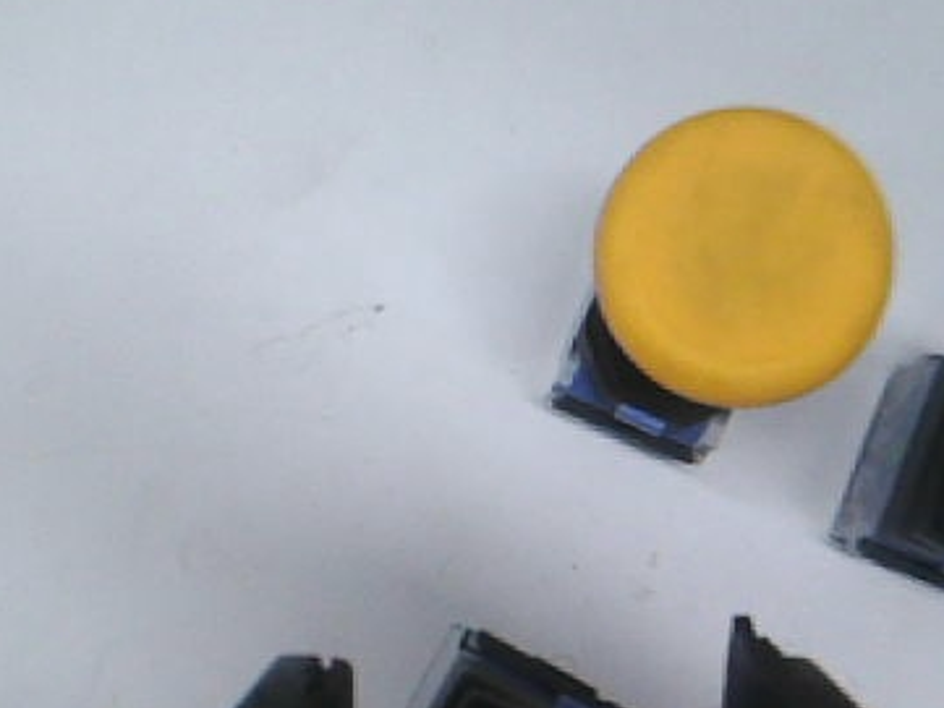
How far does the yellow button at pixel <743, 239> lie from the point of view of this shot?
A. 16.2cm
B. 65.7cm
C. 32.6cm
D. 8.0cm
A
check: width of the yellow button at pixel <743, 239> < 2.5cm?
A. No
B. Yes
A
